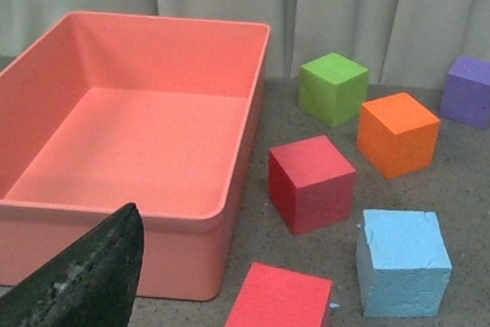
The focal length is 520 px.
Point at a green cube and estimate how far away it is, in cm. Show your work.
Position in the image: (333, 80)
Edges: (317, 119), (344, 58)
Span in the image = √((344 − 317)² + (119 − 58)²) = 67 px
True span ≈ 8.4 cm
Distance from the camera = focal length × true span / span in the image = 520 × 8.4 / 67 = 65.2 cm
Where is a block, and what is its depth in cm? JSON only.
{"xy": [276, 325], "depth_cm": 33.5}
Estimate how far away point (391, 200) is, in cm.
53.4
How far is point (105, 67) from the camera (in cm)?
66.0
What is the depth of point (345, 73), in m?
0.632
